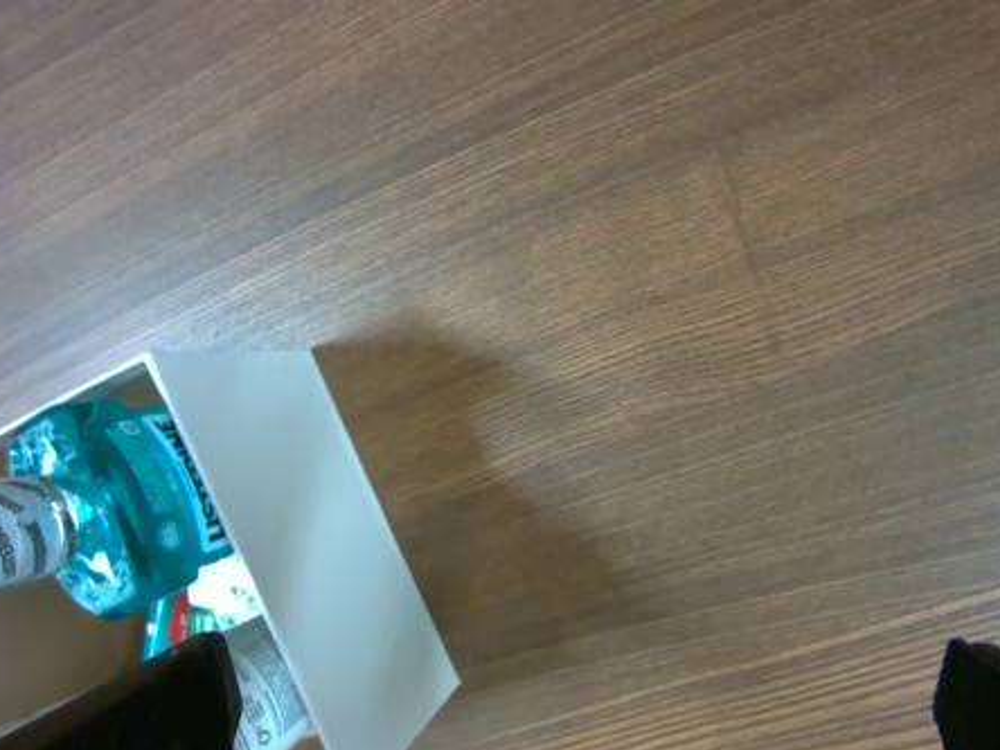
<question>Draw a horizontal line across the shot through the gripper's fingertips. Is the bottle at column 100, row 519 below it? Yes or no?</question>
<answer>No.</answer>
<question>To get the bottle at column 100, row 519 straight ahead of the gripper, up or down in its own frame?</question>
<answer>Shift down.</answer>
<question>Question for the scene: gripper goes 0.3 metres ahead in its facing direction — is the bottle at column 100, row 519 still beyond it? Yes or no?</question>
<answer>no</answer>
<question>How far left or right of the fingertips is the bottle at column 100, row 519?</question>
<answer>0.165 metres left or so.</answer>
